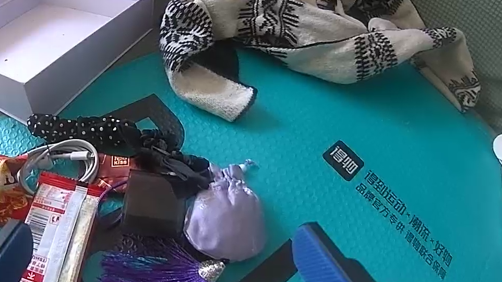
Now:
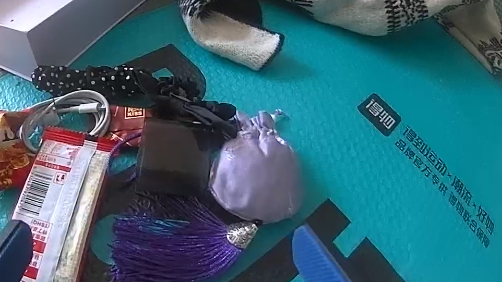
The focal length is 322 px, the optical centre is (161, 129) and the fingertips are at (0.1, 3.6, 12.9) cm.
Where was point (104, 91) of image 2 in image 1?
[93, 140]
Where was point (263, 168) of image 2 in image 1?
[230, 217]
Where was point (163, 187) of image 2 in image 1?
[144, 231]
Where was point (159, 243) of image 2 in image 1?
[141, 277]
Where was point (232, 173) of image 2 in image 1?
[204, 220]
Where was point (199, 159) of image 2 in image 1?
[175, 205]
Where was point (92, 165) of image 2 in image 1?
[83, 209]
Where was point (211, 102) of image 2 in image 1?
[187, 156]
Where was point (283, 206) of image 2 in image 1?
[247, 247]
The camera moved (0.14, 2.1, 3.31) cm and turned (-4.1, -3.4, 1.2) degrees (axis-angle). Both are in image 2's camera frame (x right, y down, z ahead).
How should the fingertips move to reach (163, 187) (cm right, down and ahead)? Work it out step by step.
Match in image 1: (144, 231)
Lens distortion: too large to triangulate
Depth by eye ≈ 18.9 cm
Right of the camera = (x - centre x) × depth / focal length = (163 - 161) × 18.9 / 322 = 0.1 cm
Down from the camera = (y - centre y) × depth / focal length = (187 - 129) × 18.9 / 322 = 3.4 cm
Offset = (right, down, depth) - fingertips = (0.1, 3.4, 18.9) - (0.1, 3.6, 12.9) = (0.0, -0.2, 6.0) cm
Between the fingers? no
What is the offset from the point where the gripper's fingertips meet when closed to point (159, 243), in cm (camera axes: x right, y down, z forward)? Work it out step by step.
Match in image 1: (141, 277)
Lens distortion: too large to triangulate
Depth by eye ≈ 19.1 cm
Right of the camera ≈ -0.2 cm
Down from the camera ≈ 7.1 cm
Offset = (right, down, depth) - fingertips = (-0.2, 7.1, 19.1) - (0.1, 3.6, 12.9) = (-0.3, 3.5, 6.2) cm
Between the fingers? no
